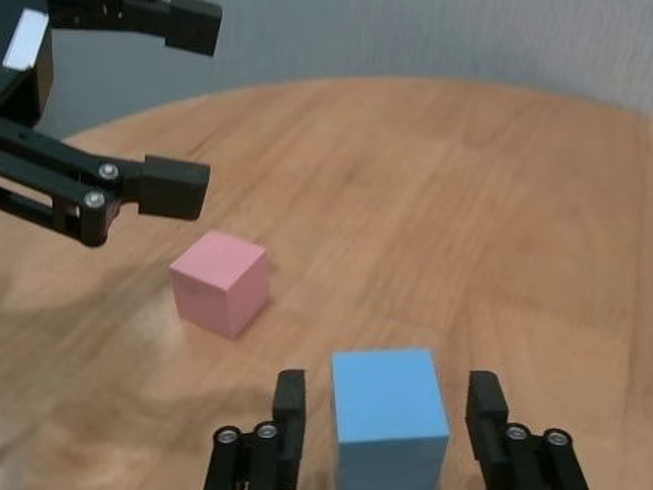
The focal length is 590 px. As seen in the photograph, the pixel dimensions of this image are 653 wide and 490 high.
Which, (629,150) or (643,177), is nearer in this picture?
(643,177)

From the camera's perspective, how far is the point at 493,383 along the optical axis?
0.163m

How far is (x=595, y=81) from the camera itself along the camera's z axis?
1.445 ft

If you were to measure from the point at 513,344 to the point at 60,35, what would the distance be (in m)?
0.927

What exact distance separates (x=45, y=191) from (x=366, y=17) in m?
0.457

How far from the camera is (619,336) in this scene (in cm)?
26.0

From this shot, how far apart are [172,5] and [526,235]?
211 millimetres

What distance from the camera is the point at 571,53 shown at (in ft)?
1.450

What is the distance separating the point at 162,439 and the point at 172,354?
0.041 m

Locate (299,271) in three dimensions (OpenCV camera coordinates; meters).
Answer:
(-0.013, 0.013, 0.293)

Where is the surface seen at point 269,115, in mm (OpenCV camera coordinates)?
(-40, -91, 417)

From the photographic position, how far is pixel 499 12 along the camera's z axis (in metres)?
0.463

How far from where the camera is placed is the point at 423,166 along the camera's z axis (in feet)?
1.210

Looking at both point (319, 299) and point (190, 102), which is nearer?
point (319, 299)

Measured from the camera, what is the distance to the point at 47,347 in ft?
0.838

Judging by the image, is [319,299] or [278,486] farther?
[319,299]

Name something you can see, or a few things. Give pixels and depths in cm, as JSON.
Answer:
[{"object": "top blue block", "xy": [387, 417], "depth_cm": 15.9}]

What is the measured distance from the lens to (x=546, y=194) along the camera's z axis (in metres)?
0.346
